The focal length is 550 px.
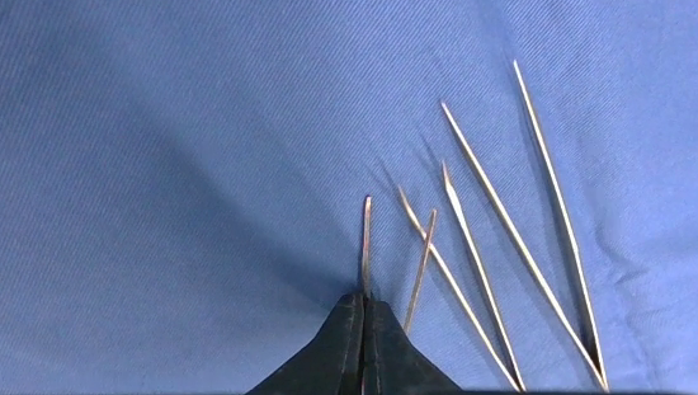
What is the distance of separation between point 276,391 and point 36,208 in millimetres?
67

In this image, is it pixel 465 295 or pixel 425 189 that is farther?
pixel 465 295

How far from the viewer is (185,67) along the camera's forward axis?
0.352 ft

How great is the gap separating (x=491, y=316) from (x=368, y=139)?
0.07m

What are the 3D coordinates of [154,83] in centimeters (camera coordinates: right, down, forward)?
(-3.7, -2.1, 10.7)

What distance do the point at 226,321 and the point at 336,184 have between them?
0.05 metres

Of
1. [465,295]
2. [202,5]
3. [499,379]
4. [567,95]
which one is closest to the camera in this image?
[202,5]

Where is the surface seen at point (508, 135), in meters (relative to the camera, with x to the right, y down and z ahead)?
(0.038, -0.015, 0.131)

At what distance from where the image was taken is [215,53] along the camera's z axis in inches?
4.22

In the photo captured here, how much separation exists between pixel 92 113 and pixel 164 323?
54mm

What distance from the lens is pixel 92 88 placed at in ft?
0.34

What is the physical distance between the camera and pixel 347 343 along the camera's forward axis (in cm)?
10.5

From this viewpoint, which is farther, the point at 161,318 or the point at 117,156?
the point at 161,318

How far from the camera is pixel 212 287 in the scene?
0.13 m

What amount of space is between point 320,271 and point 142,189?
0.05 meters

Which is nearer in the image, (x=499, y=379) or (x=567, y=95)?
(x=567, y=95)

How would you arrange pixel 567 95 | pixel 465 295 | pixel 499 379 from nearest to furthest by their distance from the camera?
pixel 567 95, pixel 465 295, pixel 499 379

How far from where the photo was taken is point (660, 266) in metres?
0.17

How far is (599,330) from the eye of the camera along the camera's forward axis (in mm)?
176

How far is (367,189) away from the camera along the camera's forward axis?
13.0cm

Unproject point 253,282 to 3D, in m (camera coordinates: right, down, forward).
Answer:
(-0.023, 0.021, 0.135)

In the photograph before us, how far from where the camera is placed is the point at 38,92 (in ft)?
0.34

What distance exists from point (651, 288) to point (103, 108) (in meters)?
0.16
